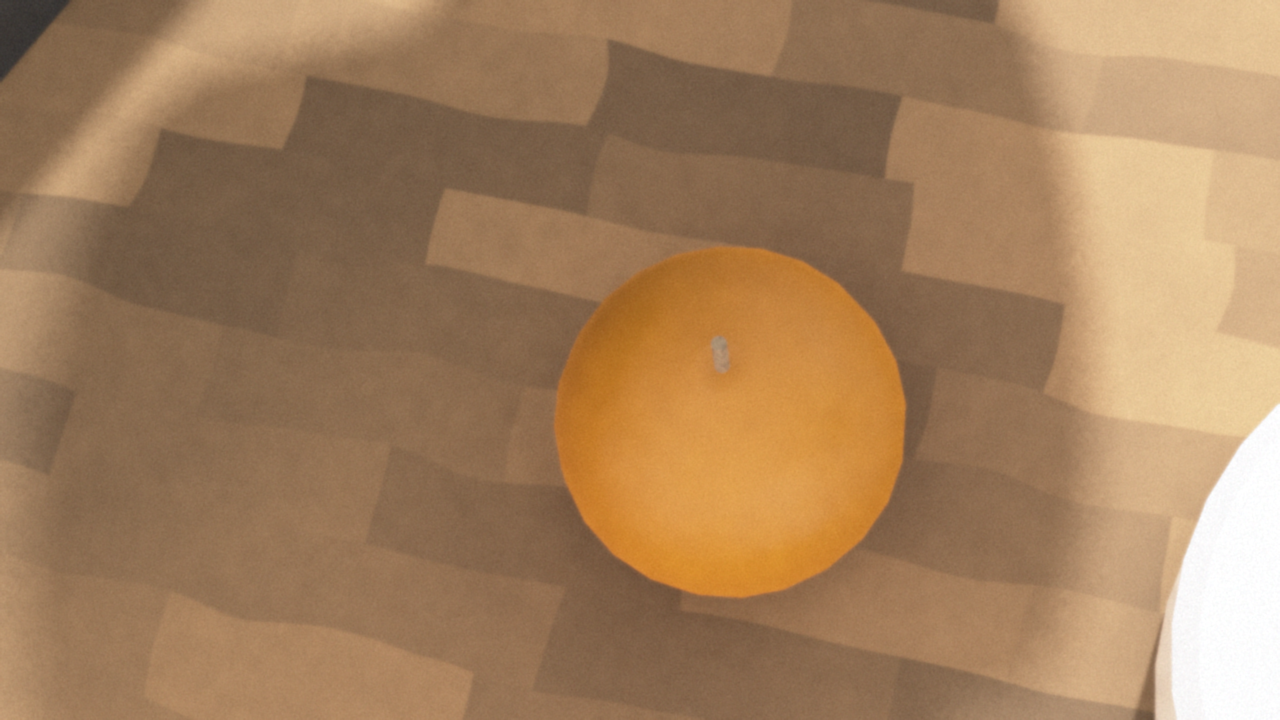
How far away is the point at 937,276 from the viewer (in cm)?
49.5

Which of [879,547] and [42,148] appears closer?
[879,547]

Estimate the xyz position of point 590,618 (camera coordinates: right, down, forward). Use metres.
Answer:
(-0.009, 0.046, 0.477)

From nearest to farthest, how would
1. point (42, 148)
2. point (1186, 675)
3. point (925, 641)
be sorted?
point (1186, 675)
point (925, 641)
point (42, 148)

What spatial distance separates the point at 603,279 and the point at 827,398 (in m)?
0.079

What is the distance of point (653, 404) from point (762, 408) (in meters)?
0.018

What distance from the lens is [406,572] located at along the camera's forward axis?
48.3 centimetres

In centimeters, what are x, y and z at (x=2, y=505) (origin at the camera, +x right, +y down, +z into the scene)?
(-11.8, 2.7, 49.4)

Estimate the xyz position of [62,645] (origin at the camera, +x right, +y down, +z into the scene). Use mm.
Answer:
(-104, 52, 483)

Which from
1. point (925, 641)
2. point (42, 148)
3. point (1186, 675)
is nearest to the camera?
point (1186, 675)

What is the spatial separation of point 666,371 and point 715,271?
2.1 cm

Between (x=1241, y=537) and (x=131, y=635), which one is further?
(x=131, y=635)

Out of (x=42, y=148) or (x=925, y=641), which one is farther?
(x=42, y=148)

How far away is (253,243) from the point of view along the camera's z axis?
0.508m

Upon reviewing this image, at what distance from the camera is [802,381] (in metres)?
0.433

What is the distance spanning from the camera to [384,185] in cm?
51.1

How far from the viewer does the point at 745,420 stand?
1.413ft

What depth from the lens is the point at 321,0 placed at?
0.526 metres

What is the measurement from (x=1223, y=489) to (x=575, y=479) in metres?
0.108

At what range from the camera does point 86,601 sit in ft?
1.594

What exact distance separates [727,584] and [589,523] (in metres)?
0.027

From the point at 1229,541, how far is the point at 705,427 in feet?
0.289

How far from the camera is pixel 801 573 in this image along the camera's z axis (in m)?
0.448
